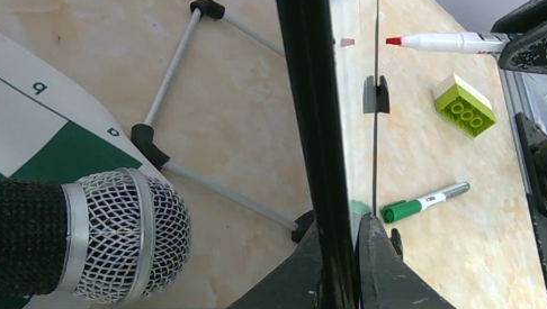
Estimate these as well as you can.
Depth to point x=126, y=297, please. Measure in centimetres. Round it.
18
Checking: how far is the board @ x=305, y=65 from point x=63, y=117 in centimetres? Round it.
20
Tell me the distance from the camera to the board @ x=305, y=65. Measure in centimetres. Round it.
7
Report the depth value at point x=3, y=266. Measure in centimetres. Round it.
16
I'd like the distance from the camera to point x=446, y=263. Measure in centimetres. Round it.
36
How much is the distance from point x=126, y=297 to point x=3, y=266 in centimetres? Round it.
4
